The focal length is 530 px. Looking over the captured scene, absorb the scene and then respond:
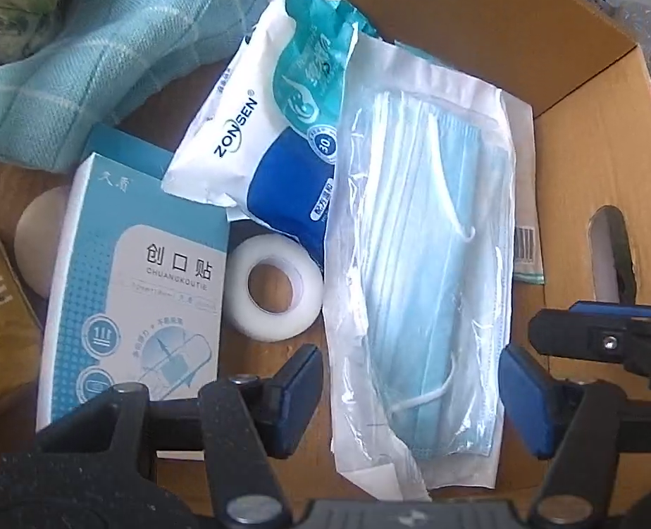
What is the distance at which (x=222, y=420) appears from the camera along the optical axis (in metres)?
0.091

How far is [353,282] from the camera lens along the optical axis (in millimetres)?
223

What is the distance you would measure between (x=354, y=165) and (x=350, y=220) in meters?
0.026

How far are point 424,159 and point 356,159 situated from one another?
0.042 meters

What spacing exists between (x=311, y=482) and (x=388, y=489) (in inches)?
1.62

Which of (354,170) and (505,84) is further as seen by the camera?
(505,84)

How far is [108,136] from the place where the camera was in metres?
0.201

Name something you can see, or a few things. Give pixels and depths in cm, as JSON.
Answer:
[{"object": "towel", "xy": [125, 63], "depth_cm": 19.3}, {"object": "tape roll", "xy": [274, 289], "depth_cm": 24.4}, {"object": "wipes pack", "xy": [273, 113], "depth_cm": 21.8}, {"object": "plaster box", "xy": [139, 289], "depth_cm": 19.1}, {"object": "mask pack", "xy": [424, 260], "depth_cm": 24.8}]

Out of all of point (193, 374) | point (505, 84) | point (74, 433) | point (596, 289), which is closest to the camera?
point (74, 433)

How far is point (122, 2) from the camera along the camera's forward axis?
21.2 cm

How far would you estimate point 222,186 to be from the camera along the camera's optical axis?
0.212m

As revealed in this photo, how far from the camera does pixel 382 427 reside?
0.687 feet

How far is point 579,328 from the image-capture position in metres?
0.218

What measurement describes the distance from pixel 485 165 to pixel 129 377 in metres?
0.207

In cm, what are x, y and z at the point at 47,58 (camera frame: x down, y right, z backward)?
(-8.1, -11.8, -18.5)

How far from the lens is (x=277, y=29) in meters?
0.228

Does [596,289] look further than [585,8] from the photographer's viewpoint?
Yes

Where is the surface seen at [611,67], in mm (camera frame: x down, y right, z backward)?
(-132, 188, -300)
